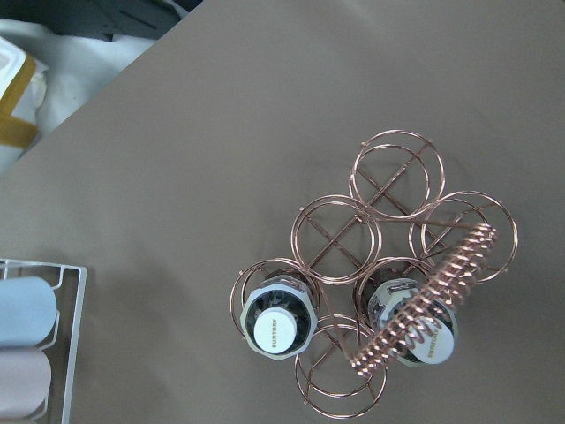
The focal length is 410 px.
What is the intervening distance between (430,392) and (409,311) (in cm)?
20.5

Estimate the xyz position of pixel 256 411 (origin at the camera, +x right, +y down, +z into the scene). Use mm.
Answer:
(-31, 230, 480)

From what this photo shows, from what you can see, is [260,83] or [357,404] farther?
[260,83]

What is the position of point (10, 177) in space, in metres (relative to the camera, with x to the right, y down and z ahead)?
(-0.350, -0.048, 0.526)

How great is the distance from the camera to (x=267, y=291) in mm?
347

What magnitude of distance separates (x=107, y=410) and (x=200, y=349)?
0.138m

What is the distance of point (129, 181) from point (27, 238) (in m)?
0.151

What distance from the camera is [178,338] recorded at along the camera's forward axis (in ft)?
1.618

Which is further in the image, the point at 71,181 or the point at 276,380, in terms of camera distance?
the point at 71,181

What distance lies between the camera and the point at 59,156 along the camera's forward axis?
0.521 m

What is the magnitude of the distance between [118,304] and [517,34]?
1.882 feet

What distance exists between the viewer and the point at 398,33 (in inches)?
19.29

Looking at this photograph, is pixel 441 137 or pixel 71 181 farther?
pixel 71 181

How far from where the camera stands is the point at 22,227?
520mm

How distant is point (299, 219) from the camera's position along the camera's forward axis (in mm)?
488

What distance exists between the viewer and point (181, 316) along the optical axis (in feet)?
1.623

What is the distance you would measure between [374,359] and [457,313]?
0.194 metres

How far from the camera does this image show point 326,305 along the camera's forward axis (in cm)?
47.3

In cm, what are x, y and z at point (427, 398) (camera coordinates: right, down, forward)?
(16.3, 20.8, 46.3)

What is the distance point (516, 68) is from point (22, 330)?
2.083ft

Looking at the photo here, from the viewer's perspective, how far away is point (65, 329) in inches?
19.92
